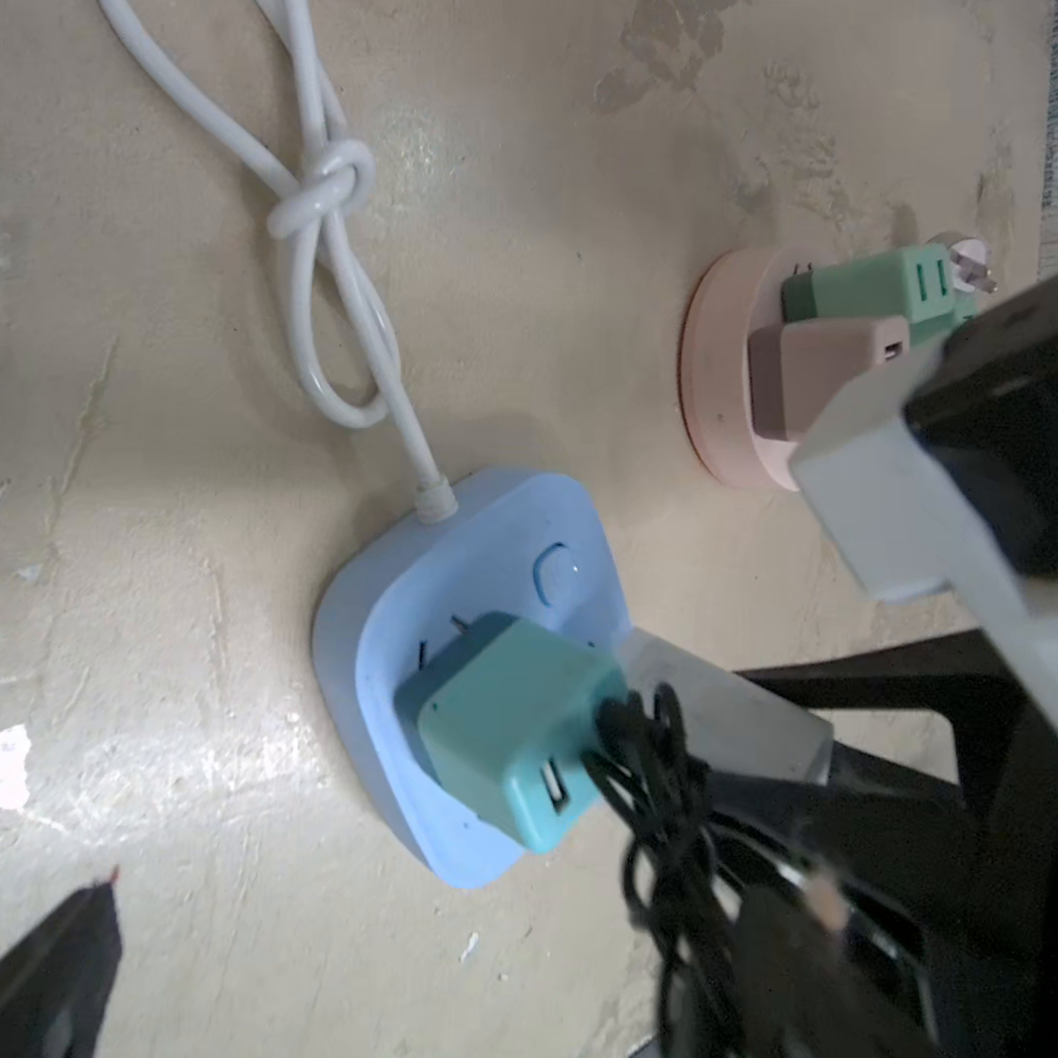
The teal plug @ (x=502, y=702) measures 2 inches across.
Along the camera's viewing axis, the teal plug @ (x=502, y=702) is 6 inches out.
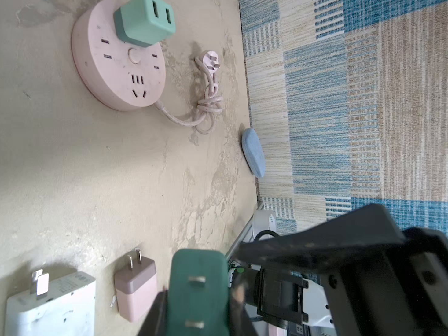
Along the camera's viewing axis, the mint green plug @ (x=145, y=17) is 7 inches out.
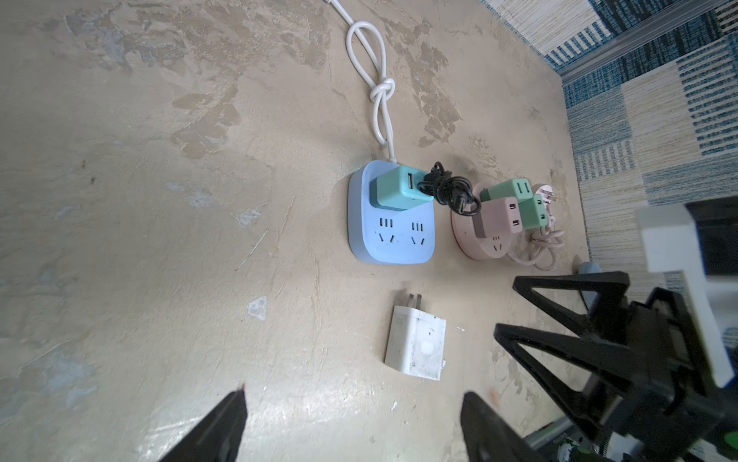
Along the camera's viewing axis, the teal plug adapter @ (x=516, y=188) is 13 inches out.
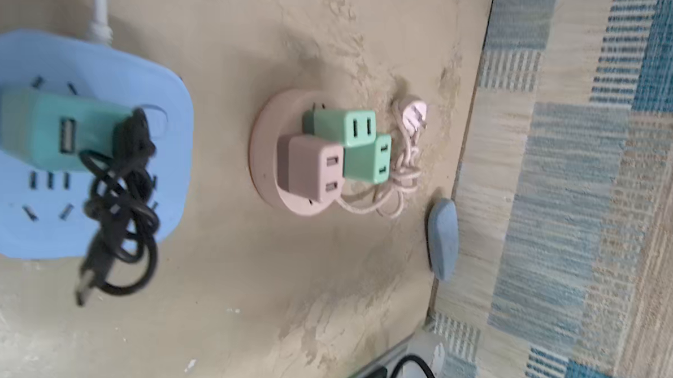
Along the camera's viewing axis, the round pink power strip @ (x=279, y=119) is 12 inches out.
